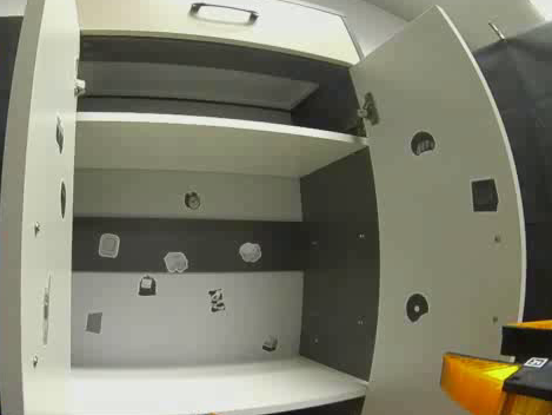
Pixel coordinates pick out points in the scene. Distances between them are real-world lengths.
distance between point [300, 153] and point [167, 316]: 440 millimeters
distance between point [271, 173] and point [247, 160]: 121 millimeters
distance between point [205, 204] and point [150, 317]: 286 millimeters
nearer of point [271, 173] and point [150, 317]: point [150, 317]
